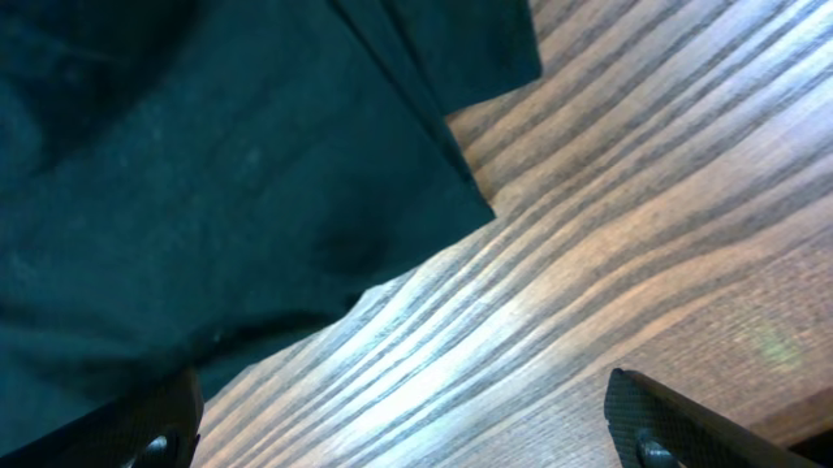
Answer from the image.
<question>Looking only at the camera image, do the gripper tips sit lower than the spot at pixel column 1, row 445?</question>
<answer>No.</answer>
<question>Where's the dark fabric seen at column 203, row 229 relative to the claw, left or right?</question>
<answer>Left.</answer>
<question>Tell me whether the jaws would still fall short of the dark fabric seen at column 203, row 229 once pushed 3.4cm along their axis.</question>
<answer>Yes.</answer>
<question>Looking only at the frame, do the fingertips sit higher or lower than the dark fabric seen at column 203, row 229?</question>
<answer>Lower.</answer>
